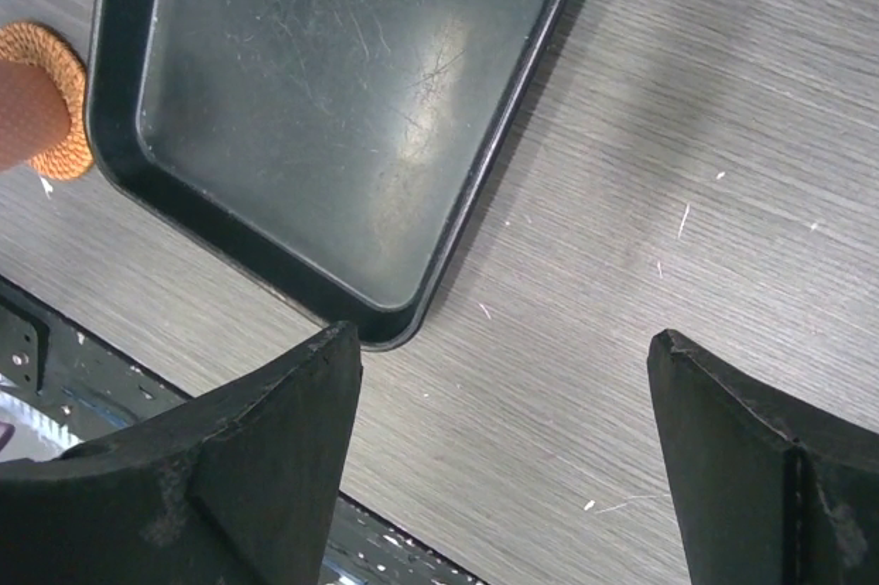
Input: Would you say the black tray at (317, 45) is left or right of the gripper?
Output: left
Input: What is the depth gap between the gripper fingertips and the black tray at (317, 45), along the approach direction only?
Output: roughly 0.207 meters
